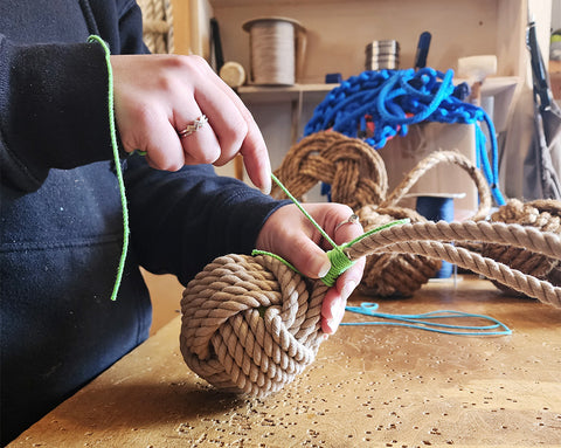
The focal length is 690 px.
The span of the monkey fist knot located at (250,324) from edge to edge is 12.0 cm.
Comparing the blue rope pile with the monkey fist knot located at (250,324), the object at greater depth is the blue rope pile.
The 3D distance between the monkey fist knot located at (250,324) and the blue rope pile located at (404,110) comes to 65.8 cm.
